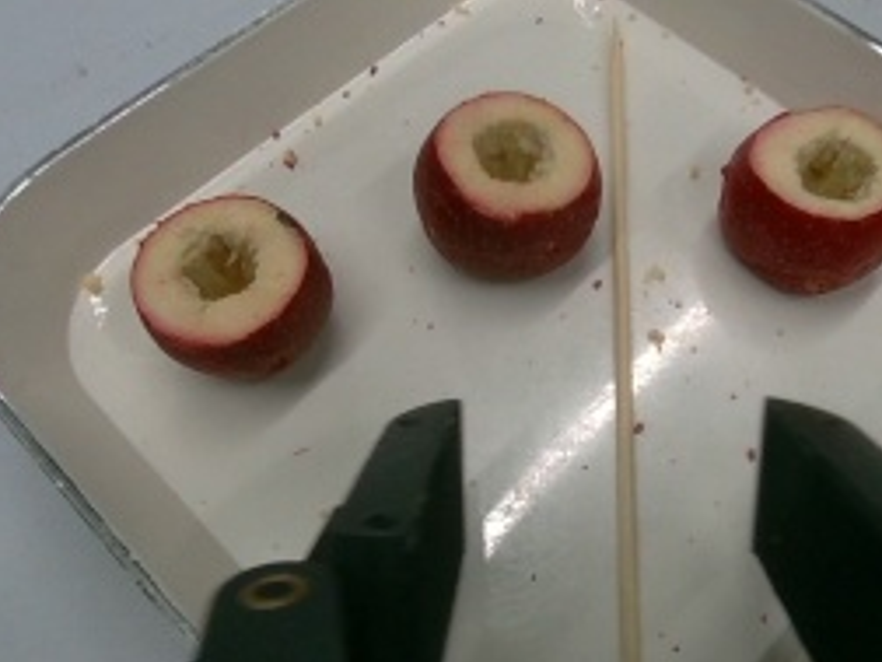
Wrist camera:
Rotate the picture 270 degrees clockwise. Does the red fruit at pixel [229, 274] end up below or above the thin wooden skewer at pixel [628, 523]?
Below.
With the origin at the red fruit at pixel [229, 274] and x increasing to the left in the image, is the thin wooden skewer at pixel [628, 523]'s x coordinate negative or positive?
Negative.
If a banner gradually covered the image from the top down, which of the red fruit at pixel [229, 274] or the thin wooden skewer at pixel [628, 523] would be hidden first?
The red fruit.
